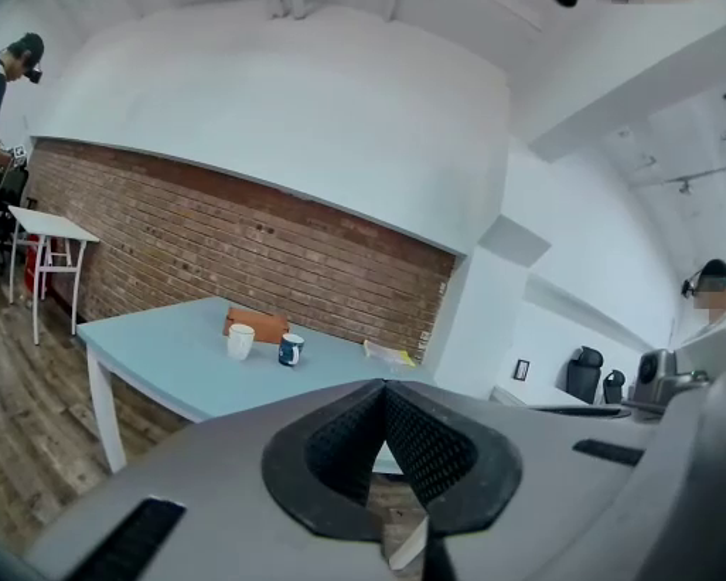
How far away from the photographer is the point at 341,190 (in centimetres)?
98.1

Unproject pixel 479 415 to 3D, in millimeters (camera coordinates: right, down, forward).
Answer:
(39, 44, 62)

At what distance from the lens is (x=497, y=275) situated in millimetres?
1033

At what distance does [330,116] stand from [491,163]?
0.967 meters

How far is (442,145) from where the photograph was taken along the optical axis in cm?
100.4

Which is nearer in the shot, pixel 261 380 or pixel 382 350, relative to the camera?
pixel 261 380

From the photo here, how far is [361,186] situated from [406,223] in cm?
29.2

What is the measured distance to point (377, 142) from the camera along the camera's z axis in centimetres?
97.2

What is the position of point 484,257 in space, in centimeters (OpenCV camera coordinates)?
(64.4, -17.4, 102.1)

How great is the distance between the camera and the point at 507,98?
1.029 meters

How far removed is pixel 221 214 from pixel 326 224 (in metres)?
0.611

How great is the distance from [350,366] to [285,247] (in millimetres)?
703

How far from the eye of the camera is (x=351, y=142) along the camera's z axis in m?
0.961

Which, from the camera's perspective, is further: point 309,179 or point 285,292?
point 285,292

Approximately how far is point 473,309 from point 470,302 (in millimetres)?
43

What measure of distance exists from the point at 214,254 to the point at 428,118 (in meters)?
1.444

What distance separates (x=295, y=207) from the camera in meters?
1.097

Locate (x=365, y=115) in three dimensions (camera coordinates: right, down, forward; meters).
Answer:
(0.002, -0.944, 0.952)

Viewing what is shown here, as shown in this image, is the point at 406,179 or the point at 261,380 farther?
the point at 406,179

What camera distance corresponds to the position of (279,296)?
3.688 ft

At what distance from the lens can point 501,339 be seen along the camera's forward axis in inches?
41.71
